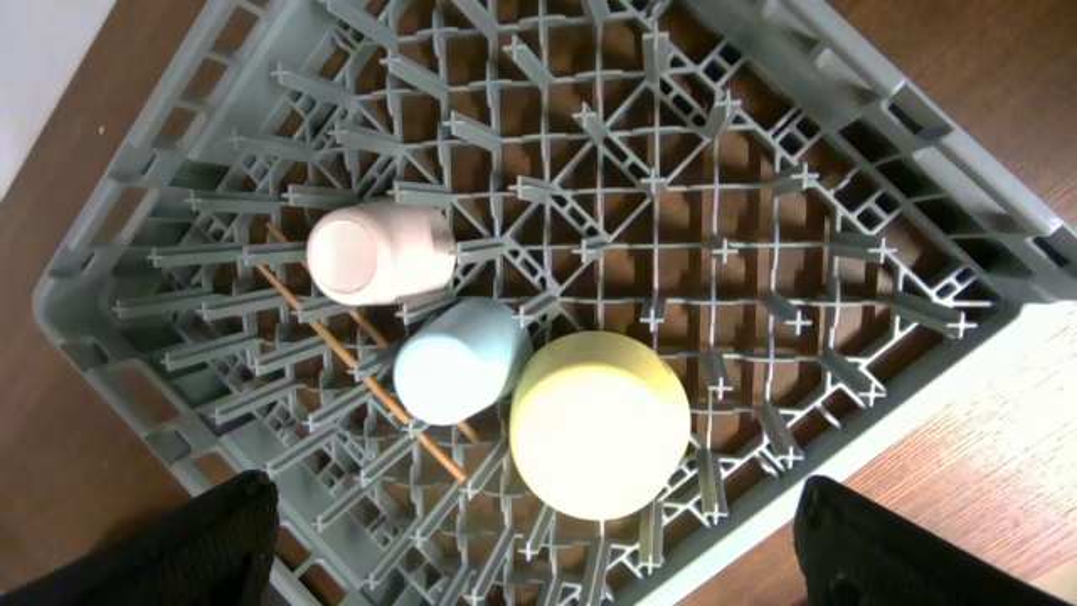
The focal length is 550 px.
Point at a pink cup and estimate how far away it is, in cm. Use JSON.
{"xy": [379, 244], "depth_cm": 31.7}
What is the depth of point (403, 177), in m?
0.409
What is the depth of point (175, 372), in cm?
45.2
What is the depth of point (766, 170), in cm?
35.7
